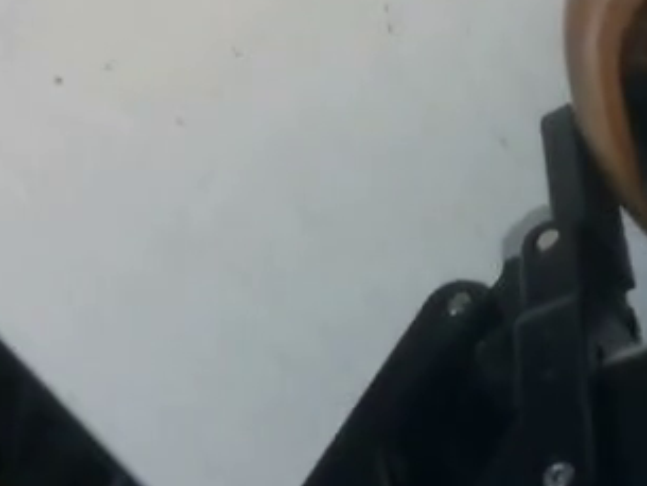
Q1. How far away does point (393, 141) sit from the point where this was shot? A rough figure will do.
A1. 477 millimeters from the camera.

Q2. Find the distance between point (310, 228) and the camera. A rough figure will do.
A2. It's roughly 525 millimeters from the lens.

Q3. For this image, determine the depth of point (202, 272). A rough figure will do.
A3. 571 millimeters or so.

